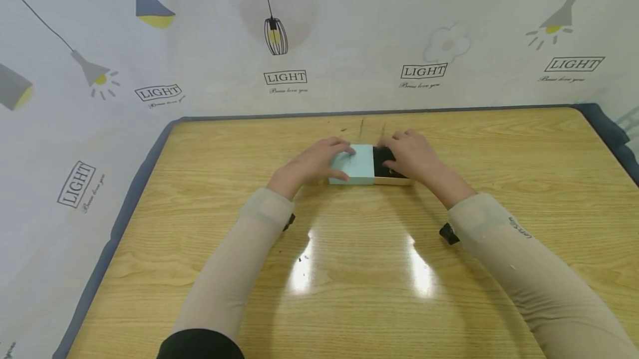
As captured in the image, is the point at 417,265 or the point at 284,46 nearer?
the point at 417,265

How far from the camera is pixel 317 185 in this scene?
52.8 centimetres

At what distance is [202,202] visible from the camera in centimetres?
53.0

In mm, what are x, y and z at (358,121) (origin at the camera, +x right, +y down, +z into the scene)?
(97, -158, 614)

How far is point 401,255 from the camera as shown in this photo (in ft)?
1.43

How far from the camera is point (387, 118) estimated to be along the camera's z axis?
61.3 centimetres

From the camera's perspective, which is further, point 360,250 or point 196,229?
point 196,229

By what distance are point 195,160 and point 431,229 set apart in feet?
1.76

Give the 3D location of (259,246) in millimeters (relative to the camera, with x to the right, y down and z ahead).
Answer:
(-78, 99, 334)

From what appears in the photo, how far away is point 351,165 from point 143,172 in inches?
18.66

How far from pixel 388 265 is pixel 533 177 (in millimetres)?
354

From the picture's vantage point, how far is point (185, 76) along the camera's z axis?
1.797 feet

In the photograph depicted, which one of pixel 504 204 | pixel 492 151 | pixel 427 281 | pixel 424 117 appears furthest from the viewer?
pixel 424 117

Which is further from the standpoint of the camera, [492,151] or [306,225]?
[492,151]

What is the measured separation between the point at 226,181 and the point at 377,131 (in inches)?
14.62

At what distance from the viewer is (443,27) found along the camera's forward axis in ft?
1.49

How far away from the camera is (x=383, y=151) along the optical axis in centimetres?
51.9

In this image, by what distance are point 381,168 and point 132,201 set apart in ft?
1.75

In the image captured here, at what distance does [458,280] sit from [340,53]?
0.51m

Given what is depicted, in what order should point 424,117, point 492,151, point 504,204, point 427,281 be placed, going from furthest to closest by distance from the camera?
point 424,117, point 492,151, point 504,204, point 427,281

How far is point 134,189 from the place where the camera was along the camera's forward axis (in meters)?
0.55

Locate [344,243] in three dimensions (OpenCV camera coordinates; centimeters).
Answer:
(4.6, 12.9, 45.5)

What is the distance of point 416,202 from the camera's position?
0.49 m
